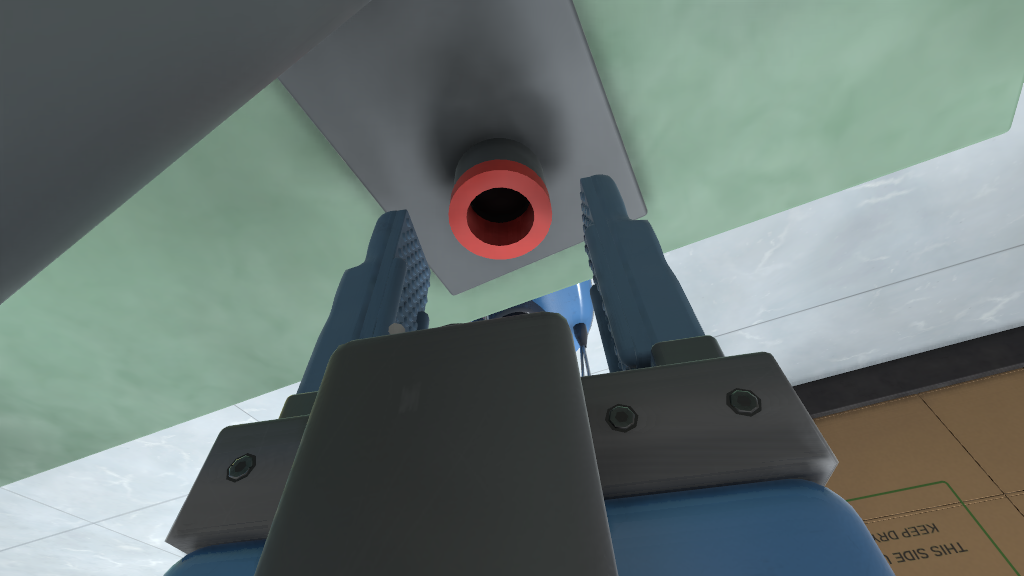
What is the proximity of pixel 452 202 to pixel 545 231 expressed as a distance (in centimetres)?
3.5

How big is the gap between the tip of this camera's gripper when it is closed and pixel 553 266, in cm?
7.3

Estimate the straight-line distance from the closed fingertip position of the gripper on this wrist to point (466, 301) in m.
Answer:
0.088

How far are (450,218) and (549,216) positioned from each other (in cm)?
3.5

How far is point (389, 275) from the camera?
12.4 cm

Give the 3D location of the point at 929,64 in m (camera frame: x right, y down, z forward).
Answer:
(0.156, -0.084, 0.169)

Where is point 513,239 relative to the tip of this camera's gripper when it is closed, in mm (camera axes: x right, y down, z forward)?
(5, 2, 14)

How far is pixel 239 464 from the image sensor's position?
0.073 m

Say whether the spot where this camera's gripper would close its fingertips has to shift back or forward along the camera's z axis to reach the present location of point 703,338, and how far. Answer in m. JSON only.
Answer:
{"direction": "back", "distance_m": 0.071}

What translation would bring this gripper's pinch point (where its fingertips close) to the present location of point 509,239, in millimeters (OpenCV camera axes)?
(3, 2, 15)

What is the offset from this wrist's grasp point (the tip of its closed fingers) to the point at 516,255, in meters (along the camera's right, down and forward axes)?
(0.006, 0.008, 0.016)

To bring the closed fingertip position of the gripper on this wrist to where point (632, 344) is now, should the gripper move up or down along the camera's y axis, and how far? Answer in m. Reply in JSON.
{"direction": "down", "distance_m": 0.032}

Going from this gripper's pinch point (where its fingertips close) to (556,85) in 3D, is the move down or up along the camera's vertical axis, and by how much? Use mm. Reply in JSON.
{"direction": "up", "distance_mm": 51}

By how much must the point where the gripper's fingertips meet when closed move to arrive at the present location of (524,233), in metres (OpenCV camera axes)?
(0.009, 0.000, 0.012)

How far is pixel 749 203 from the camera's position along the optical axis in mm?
206

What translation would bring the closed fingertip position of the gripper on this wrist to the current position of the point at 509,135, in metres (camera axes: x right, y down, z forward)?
(0.003, -0.037, 0.014)

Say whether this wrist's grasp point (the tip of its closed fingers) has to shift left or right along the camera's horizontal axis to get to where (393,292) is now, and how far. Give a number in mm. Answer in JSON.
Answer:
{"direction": "left", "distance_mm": 27}

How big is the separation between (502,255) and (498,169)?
1.38 inches

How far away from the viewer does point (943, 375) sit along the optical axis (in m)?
1.367

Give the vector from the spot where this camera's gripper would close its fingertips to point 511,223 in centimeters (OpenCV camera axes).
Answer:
(0.4, -0.5, 2.3)
